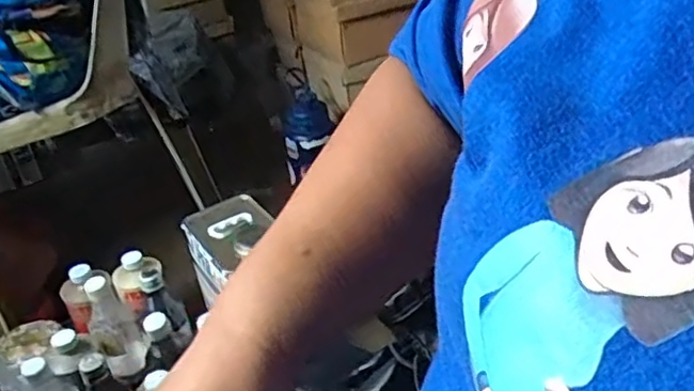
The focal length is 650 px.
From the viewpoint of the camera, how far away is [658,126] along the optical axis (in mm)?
158

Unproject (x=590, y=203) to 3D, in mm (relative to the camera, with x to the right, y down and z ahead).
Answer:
(58, 2, 157)

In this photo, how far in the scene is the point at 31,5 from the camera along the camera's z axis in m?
0.830

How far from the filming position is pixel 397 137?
0.333 metres

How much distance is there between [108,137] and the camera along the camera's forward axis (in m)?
1.562

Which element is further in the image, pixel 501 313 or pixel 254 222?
pixel 254 222

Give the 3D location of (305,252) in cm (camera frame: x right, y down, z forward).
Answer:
(-1.8, 2.5, 28.8)

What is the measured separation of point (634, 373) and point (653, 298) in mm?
16

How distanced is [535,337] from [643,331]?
2.5cm

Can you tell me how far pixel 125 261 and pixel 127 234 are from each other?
525mm

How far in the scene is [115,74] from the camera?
37.52 inches

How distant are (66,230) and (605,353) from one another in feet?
4.691

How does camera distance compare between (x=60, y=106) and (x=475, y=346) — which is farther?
(x=60, y=106)

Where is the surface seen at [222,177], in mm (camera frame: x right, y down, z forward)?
(-330, -47, 1736)

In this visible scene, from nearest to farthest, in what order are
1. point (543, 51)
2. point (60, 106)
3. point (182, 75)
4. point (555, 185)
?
point (555, 185)
point (543, 51)
point (60, 106)
point (182, 75)

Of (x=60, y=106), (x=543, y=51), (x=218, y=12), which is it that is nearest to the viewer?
(x=543, y=51)

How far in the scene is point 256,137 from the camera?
1.735 metres

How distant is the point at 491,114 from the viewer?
186 mm

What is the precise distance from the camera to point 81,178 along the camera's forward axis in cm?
150.8

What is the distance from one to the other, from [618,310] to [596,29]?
8.0cm

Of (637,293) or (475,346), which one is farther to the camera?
(475,346)

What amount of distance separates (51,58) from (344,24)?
1.472 ft

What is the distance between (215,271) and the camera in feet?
2.813
